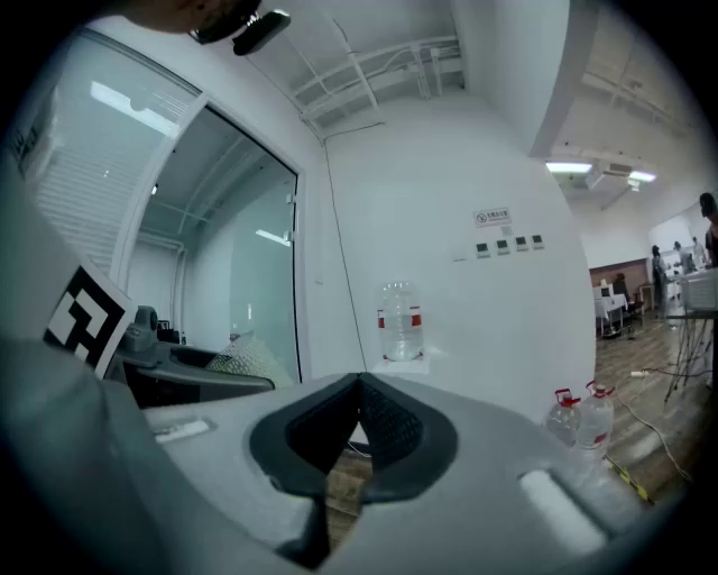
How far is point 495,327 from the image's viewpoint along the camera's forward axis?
2.899ft

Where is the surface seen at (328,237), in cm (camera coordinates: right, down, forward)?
(-27.2, -44.2, 143.9)

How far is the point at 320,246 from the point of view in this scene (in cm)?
142.7

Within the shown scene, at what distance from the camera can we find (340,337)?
4.207 feet

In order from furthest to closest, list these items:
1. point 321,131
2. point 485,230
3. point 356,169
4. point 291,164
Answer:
point 321,131 > point 356,169 > point 291,164 > point 485,230

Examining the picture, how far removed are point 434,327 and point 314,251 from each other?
1078mm

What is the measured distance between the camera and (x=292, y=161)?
4.040 feet

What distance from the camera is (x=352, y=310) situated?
126.9cm

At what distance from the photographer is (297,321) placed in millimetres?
1105

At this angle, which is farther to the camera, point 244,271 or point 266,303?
point 244,271

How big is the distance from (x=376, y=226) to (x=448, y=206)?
55.9 centimetres

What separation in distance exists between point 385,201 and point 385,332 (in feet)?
3.315

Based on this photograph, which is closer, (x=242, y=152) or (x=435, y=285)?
(x=435, y=285)

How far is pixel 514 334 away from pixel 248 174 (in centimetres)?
350.9

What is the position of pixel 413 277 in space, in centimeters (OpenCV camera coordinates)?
(37.2, -6.8, 112.7)

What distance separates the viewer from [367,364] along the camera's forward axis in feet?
3.854

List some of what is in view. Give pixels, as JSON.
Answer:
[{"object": "clear bottle", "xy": [399, 319]}]

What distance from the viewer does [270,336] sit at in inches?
46.71
